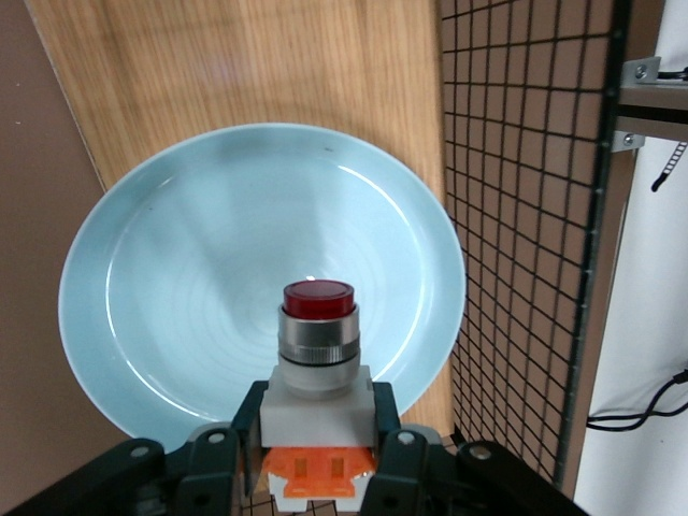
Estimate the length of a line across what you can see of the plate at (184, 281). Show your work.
Real span ≈ 17.6 cm
Edge pixels: (59, 311), (459, 247)
Span in pixels = √((459 - 59)² + (311 - 247)²) = 405 px
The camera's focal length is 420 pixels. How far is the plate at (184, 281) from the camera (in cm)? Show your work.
Depth = focal length × real span / span in pixels = 420 × 17.6 / 405 = 18.3 cm
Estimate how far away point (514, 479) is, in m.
0.10
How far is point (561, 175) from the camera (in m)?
0.13
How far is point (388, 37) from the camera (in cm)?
17.4
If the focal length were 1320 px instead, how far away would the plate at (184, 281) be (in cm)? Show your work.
Depth = focal length × real span / span in pixels = 1320 × 17.6 / 405 = 57.4 cm
